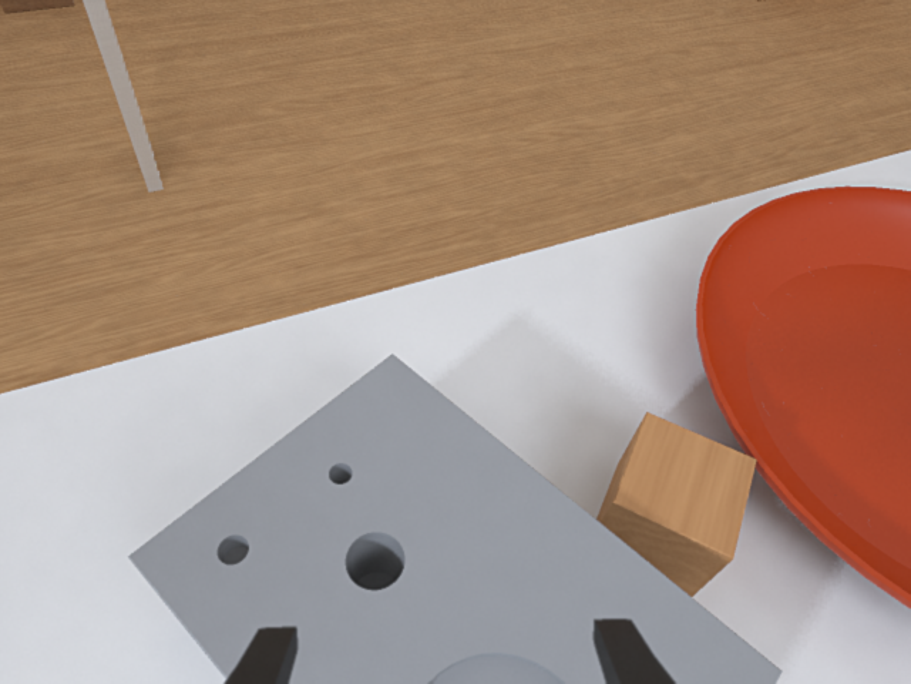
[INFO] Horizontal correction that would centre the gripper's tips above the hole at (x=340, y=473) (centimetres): 7.6
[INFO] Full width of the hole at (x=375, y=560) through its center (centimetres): 1.8
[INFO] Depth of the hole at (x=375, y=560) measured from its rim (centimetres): 3.4
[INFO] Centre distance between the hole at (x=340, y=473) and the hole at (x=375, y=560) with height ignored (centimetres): 3.1
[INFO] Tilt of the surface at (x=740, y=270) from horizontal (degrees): 36
